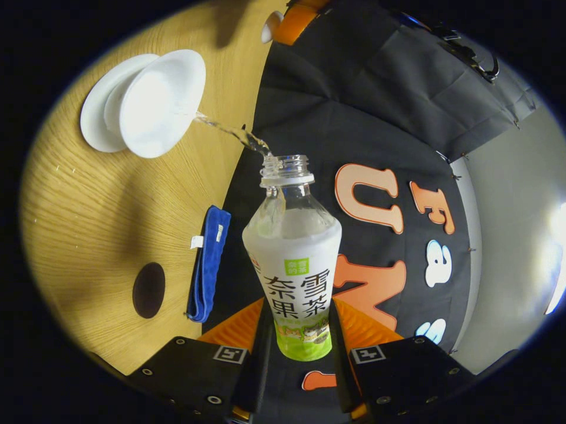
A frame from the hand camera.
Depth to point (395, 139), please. 72 cm
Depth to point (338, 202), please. 59 cm
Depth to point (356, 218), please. 58 cm
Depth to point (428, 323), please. 48 cm
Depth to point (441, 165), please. 84 cm
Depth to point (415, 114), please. 65 cm
